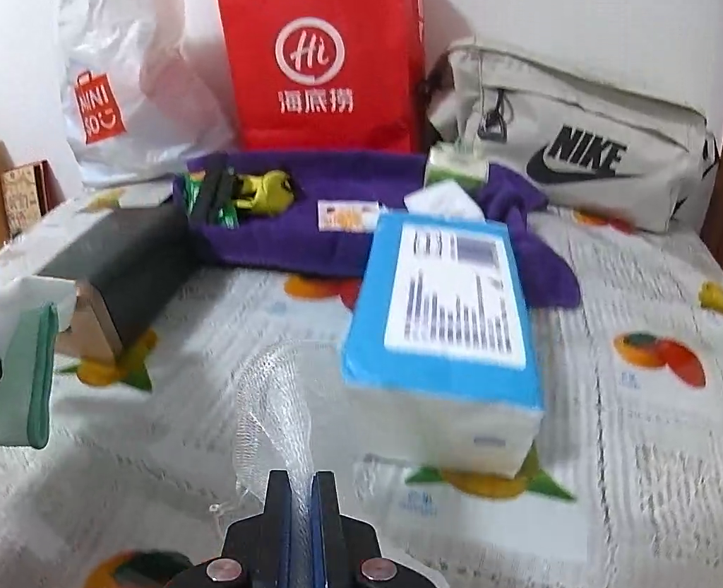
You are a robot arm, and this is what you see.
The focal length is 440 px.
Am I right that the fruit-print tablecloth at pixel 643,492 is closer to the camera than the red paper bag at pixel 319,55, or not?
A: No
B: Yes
B
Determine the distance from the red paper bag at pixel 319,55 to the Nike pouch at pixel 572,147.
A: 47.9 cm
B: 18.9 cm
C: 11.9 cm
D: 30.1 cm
D
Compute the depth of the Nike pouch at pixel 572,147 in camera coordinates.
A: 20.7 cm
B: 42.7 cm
B
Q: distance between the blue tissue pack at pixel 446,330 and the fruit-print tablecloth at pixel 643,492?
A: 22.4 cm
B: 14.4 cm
B
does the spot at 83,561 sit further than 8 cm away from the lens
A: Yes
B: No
A
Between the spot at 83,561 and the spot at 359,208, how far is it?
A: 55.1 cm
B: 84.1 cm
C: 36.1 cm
C
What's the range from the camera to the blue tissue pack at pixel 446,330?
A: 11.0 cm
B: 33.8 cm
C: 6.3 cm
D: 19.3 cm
D
